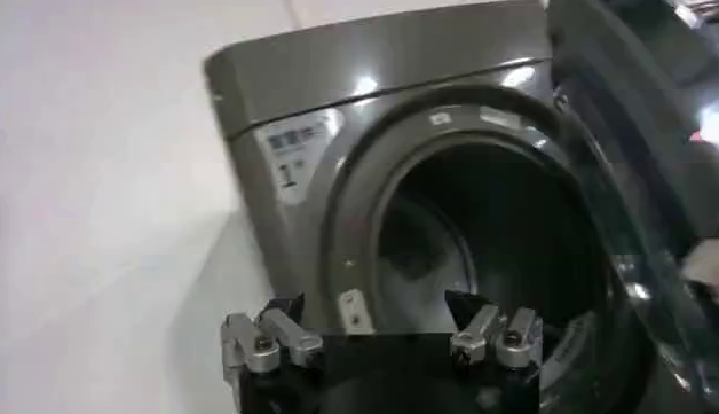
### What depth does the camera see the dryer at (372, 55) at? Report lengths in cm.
The camera is separated from the dryer at (372, 55) by 61.1 centimetres.

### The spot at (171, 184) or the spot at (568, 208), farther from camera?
For the spot at (171, 184) versus the spot at (568, 208), the deeper object is the spot at (171, 184).

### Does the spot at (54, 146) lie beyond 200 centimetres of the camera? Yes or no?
No

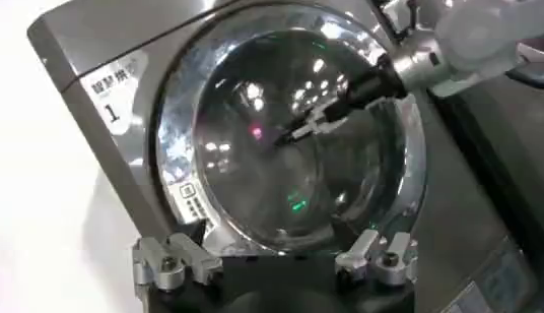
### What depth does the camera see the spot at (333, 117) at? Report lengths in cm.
The camera is separated from the spot at (333, 117) by 47.0 centimetres.

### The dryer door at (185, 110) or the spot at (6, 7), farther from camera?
For the dryer door at (185, 110) versus the spot at (6, 7), the deeper object is the spot at (6, 7).

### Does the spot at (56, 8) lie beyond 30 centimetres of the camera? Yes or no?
Yes

